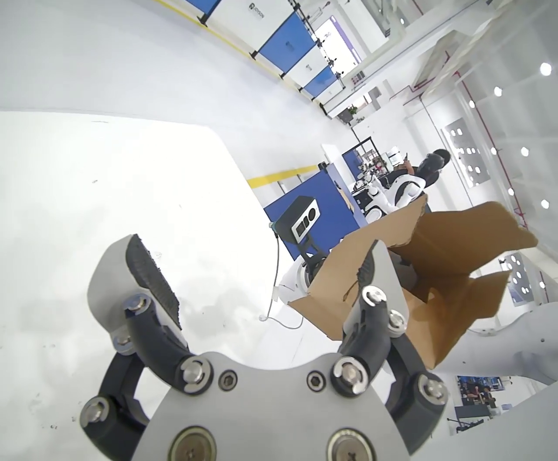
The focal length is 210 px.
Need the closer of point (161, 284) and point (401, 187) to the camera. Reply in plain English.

Point (161, 284) is in front.

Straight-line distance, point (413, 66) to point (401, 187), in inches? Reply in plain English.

251.4 inches

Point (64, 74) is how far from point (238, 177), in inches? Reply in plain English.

They're about 51.8 inches apart.

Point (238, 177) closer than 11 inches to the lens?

no

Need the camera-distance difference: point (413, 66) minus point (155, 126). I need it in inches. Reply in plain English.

By about 204.8 inches.

